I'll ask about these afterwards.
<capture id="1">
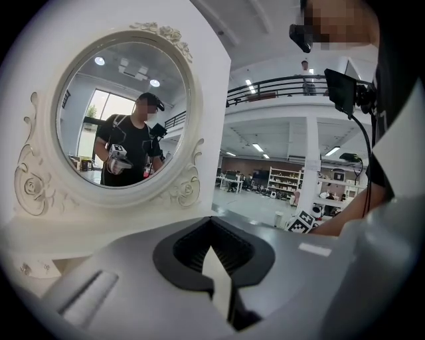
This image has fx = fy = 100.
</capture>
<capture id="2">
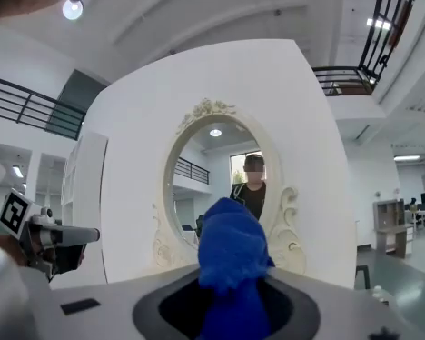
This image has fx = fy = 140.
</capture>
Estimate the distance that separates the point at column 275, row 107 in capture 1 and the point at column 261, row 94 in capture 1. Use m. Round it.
0.9 m
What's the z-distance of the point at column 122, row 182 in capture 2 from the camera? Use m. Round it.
0.9 m
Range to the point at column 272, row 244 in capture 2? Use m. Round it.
0.4 m
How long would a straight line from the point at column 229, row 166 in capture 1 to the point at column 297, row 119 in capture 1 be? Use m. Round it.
4.0 m
